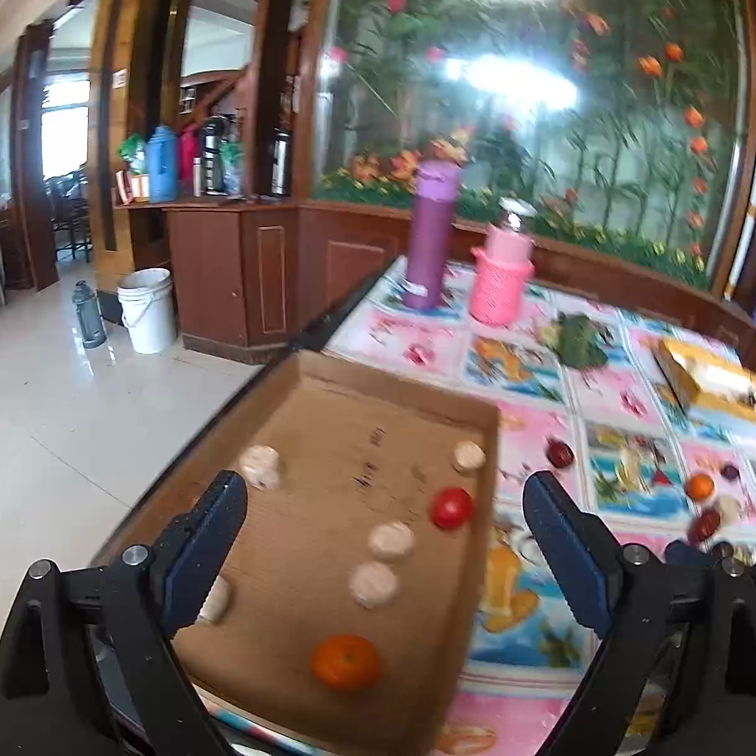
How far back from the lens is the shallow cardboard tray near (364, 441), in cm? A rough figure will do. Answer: 33
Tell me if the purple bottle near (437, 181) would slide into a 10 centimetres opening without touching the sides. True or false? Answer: True.
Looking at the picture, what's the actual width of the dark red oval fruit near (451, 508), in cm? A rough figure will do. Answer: 3
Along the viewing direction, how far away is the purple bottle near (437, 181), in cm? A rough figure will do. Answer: 47
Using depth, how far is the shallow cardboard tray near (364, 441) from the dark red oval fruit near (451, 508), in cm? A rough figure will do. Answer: 11
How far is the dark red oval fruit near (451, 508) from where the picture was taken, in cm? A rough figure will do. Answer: 25
